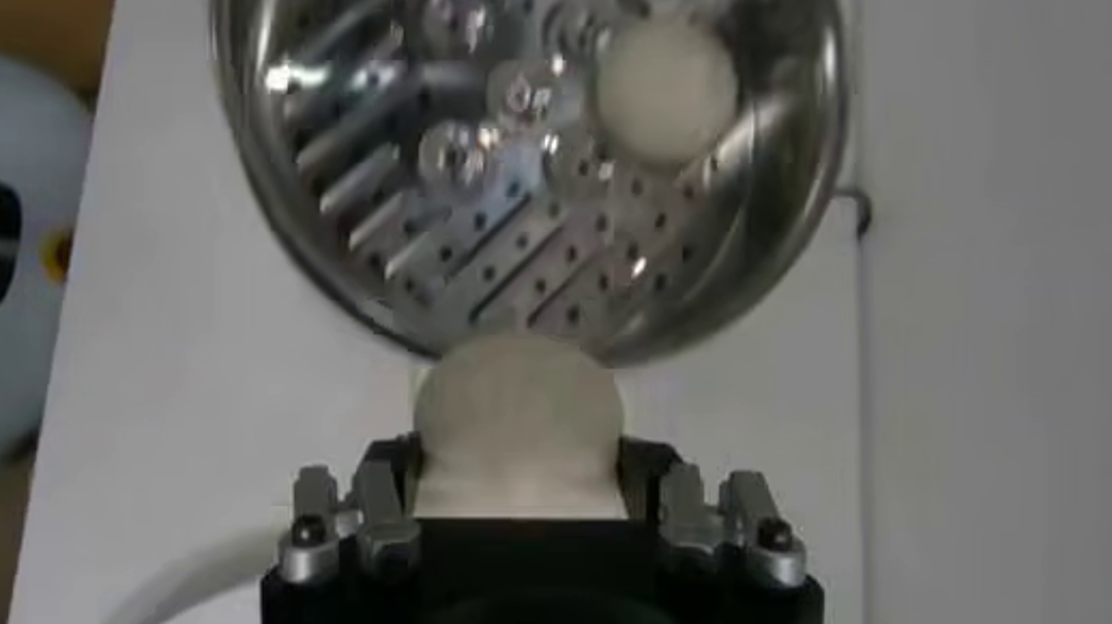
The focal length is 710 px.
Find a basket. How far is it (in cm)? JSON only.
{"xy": [436, 106], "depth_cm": 36.4}
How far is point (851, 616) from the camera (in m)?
0.529
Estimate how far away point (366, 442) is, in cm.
47.6
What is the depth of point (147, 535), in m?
0.440
